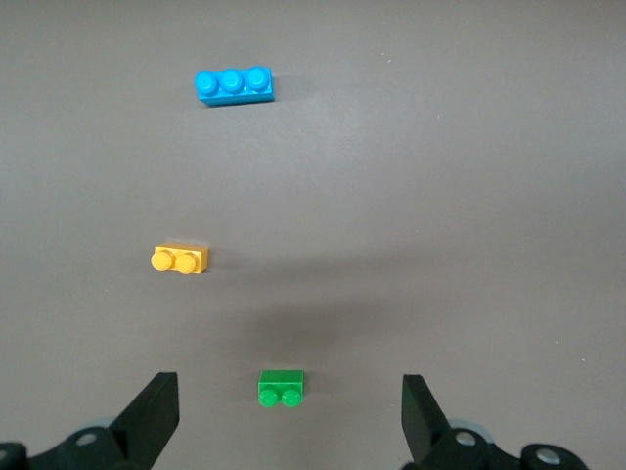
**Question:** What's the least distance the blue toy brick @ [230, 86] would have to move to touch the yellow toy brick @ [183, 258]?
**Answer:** About 18.4 centimeters

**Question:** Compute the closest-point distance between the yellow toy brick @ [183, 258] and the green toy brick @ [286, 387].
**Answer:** About 17.2 centimeters

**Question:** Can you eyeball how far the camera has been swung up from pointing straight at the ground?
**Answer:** About 8°

